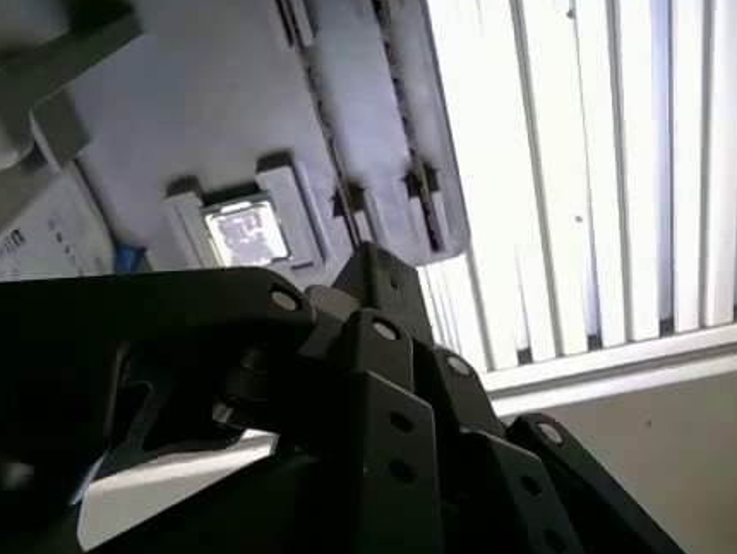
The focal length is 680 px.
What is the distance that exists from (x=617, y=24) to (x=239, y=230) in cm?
19.2

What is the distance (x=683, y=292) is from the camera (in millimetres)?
367

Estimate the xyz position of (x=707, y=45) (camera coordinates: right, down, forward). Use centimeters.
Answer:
(14.8, -10.1, 30.4)

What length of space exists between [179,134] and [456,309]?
0.556 ft

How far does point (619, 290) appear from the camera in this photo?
1.204 feet

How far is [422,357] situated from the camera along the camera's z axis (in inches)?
4.84

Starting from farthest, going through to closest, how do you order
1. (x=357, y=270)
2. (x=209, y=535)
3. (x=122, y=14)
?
(x=122, y=14), (x=357, y=270), (x=209, y=535)

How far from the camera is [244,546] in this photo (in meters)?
0.069

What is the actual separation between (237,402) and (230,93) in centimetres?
22.6

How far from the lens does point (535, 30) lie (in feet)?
0.984

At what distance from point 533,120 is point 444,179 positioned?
49 millimetres

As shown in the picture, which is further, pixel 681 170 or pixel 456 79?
pixel 681 170

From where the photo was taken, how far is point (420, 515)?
0.247 ft

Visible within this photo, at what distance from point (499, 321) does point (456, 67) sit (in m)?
0.140

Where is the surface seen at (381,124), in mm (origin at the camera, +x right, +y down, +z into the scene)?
(6, -69, 312)

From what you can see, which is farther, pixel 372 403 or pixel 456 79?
pixel 456 79

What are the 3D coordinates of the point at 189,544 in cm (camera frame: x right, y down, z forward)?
(-1.8, 2.7, 6.6)

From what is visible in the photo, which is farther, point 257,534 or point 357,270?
point 357,270

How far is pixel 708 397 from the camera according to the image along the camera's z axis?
0.418 metres

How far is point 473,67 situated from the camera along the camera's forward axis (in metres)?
0.307

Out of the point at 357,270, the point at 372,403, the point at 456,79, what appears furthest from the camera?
the point at 456,79

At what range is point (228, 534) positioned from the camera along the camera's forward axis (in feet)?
0.229

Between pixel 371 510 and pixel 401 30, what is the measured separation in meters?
0.258
